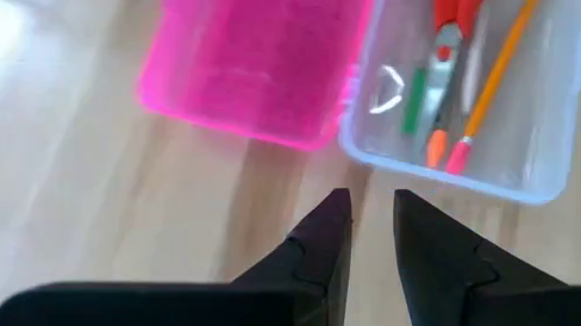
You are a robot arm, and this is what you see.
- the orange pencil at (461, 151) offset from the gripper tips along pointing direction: 0.137 metres
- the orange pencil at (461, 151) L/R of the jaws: Right
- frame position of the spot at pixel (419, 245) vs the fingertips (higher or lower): Lower
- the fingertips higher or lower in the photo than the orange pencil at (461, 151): Lower
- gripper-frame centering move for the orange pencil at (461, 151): 0.066 metres to the right and 0.036 metres down
